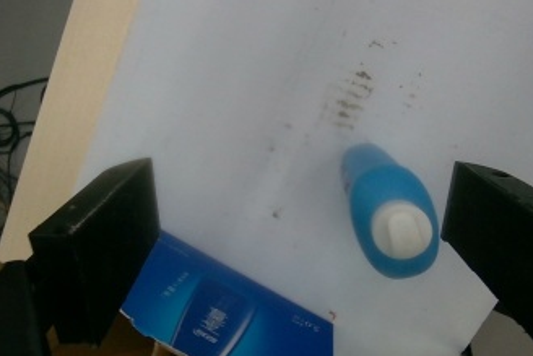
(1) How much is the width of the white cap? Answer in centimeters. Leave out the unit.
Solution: 3.2
